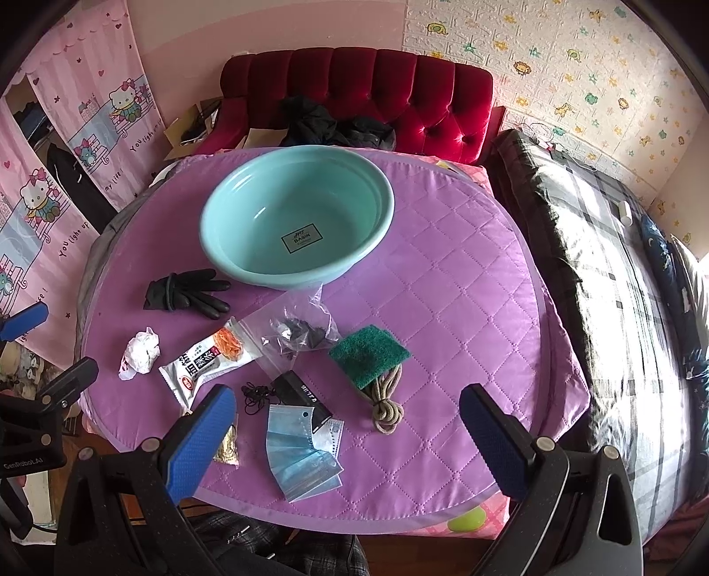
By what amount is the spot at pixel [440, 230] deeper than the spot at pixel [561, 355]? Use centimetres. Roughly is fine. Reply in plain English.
The gap is 12 centimetres.

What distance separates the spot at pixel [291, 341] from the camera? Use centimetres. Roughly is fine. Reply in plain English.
33 centimetres.

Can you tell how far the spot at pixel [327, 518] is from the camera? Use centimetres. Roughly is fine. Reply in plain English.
It's roughly 26 centimetres from the lens.

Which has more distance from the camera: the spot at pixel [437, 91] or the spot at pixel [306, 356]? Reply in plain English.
The spot at pixel [437, 91] is further.

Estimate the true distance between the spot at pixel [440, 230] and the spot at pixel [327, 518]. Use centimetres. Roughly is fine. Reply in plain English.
46 centimetres

